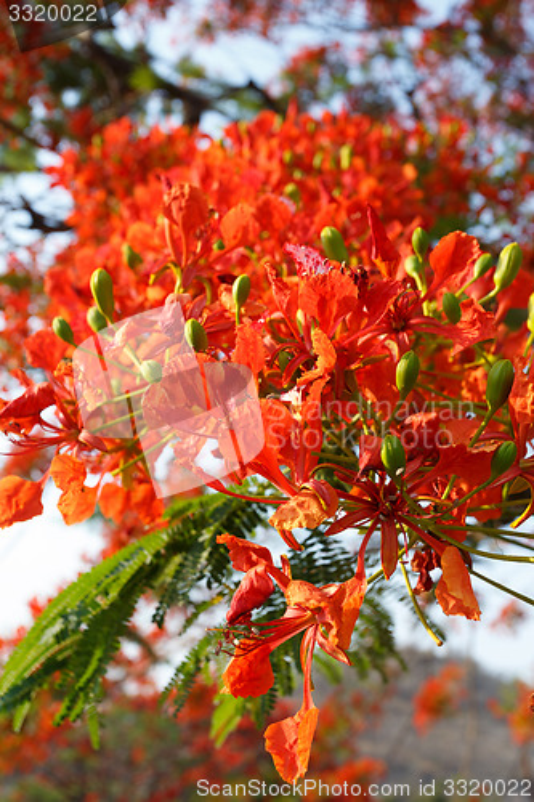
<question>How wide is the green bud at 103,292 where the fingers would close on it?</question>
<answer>0.01 m</answer>
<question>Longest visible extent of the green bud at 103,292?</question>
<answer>0.03 m</answer>
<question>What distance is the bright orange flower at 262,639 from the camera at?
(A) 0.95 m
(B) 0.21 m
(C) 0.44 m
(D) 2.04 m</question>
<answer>C</answer>
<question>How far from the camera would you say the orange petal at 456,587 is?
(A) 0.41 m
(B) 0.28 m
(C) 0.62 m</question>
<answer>A</answer>
